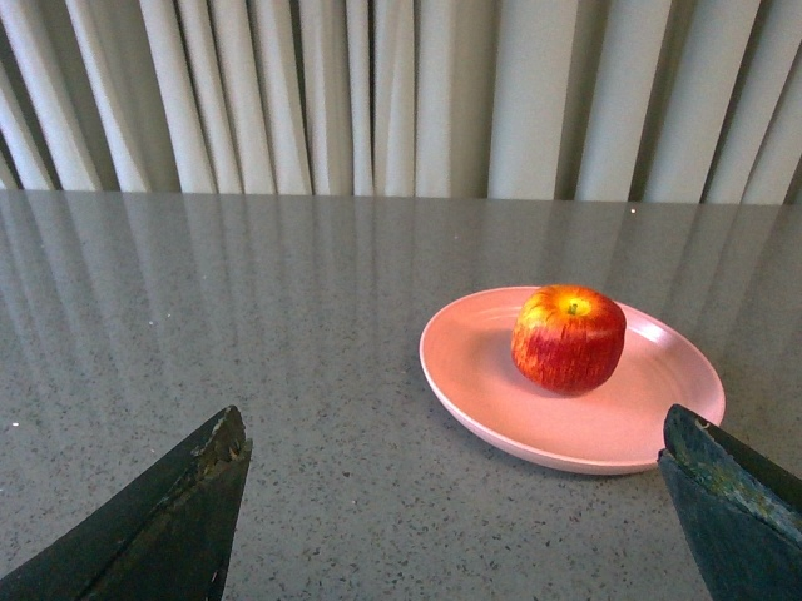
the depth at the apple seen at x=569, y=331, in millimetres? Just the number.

301

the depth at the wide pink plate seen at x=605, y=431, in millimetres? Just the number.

310

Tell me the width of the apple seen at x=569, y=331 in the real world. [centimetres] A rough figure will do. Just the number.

7

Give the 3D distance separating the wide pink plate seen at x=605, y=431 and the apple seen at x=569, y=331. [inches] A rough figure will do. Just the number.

3

